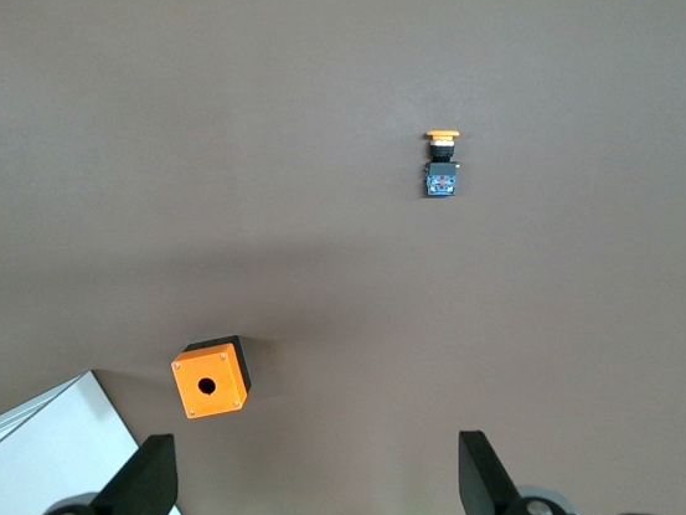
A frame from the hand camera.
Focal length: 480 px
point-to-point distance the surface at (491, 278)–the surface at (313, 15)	39.3 centimetres
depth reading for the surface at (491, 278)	62.4 centimetres
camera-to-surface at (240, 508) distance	69.6 centimetres
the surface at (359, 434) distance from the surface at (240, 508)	21.2 centimetres
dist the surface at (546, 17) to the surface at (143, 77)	48.9 centimetres
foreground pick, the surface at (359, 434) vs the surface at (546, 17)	the surface at (546, 17)
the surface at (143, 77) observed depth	58.8 centimetres
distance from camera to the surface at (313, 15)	57.1 centimetres
